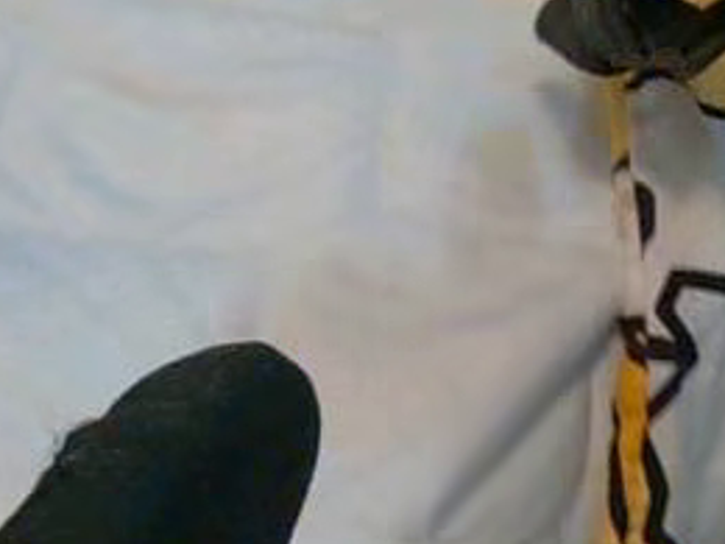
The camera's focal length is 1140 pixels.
### Checking: how far is the spot at column 380, row 327 from my camera right now?
0.324 m

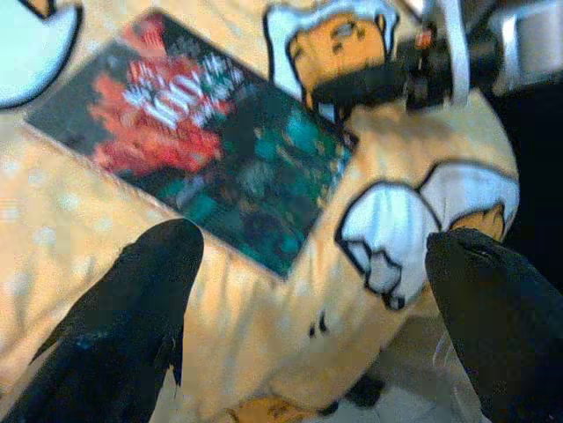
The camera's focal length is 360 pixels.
### Checking: how far is the spot at column 23, row 121 from my camera right now?
0.231 m

